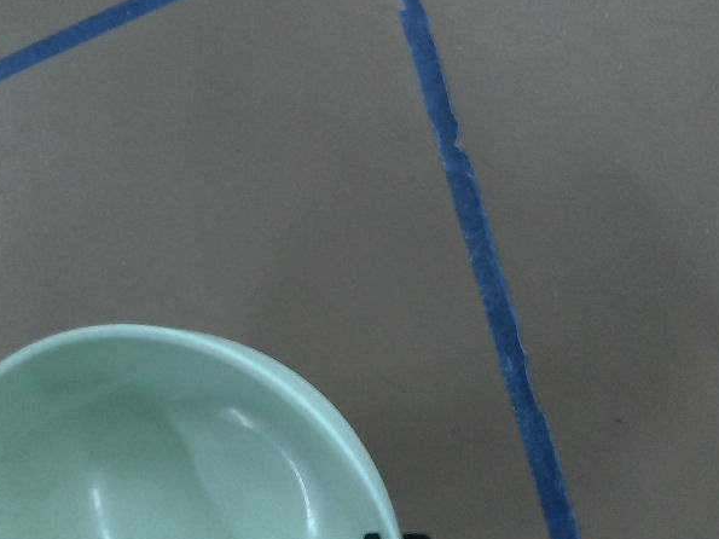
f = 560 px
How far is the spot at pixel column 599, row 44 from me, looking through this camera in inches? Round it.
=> 8 in
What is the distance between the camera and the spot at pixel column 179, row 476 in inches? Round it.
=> 8 in
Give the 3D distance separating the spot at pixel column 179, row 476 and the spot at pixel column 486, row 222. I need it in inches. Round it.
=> 6 in
